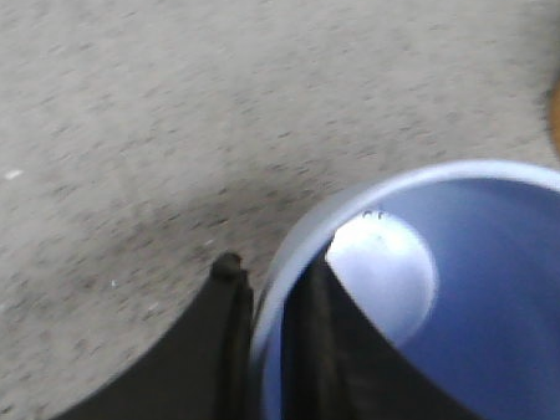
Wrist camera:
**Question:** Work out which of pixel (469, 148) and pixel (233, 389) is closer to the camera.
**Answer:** Pixel (233, 389)

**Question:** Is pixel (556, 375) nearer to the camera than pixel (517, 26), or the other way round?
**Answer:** Pixel (556, 375)

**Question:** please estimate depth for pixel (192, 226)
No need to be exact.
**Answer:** Around 28 centimetres

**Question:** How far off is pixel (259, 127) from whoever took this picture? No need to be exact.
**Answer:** Around 29 centimetres

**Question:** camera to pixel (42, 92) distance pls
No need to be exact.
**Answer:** Around 29 centimetres

